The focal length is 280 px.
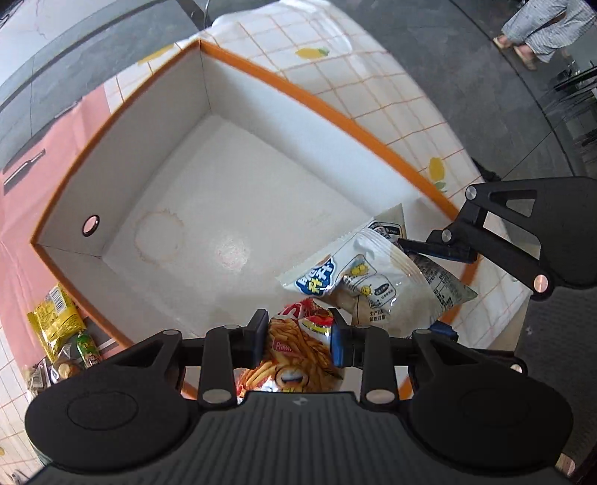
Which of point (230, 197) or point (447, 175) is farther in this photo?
point (447, 175)

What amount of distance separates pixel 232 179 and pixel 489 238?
240 mm

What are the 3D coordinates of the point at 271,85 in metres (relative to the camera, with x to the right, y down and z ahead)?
(-0.021, -0.126, 0.189)

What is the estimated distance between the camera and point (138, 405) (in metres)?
0.05

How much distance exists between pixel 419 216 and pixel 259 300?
169mm

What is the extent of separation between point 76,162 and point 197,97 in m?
0.14

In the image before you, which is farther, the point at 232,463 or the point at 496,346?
the point at 496,346

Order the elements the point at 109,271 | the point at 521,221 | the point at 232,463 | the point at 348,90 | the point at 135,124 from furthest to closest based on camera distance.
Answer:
the point at 348,90 > the point at 109,271 > the point at 135,124 > the point at 521,221 > the point at 232,463

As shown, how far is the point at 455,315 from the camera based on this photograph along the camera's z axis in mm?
181

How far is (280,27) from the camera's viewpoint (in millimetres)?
317

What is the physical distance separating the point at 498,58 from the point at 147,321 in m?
1.96

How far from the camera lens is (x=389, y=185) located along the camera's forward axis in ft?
0.73

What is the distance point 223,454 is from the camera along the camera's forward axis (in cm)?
4.0

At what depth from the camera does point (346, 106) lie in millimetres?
312

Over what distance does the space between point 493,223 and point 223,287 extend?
1.218 feet

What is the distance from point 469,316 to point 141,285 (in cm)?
39.1

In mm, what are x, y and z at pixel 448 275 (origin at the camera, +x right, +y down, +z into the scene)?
(93, 16, 156)

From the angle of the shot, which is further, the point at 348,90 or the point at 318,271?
the point at 348,90

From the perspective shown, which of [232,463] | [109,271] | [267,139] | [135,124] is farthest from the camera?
[267,139]

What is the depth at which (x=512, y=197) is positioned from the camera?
0.10m

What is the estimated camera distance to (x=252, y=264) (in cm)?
27.1

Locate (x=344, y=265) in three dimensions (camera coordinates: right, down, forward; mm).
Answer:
(26, 9, 158)

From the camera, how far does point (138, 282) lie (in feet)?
0.81
